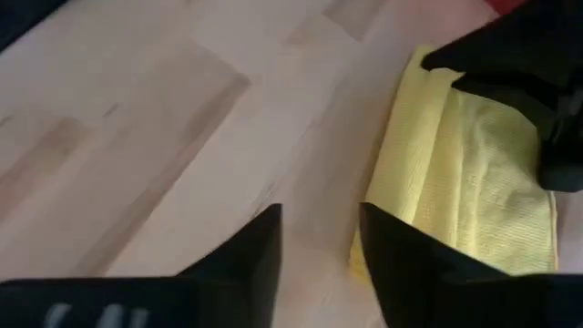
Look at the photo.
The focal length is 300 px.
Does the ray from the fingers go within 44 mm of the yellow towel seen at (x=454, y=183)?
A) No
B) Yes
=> A
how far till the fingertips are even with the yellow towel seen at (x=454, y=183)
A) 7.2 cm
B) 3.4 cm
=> A
